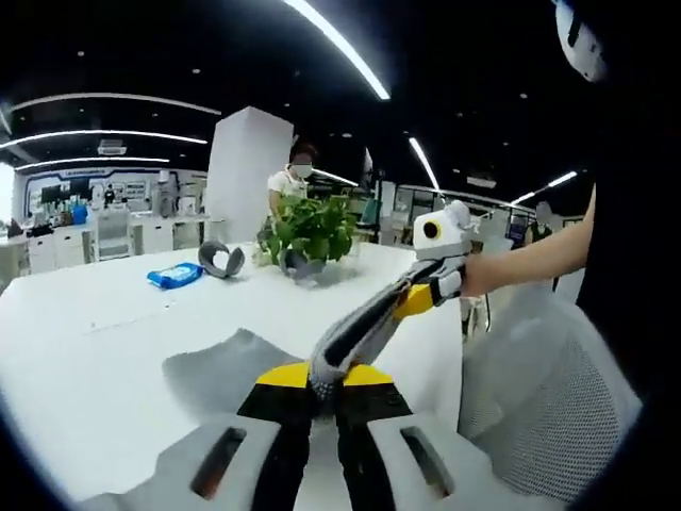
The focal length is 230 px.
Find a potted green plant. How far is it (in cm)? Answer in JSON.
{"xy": [313, 228], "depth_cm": 75.7}
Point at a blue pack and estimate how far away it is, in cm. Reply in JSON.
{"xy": [173, 277], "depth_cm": 52.9}
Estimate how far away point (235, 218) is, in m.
3.116
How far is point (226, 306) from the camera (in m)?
0.481
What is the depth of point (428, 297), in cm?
21.9
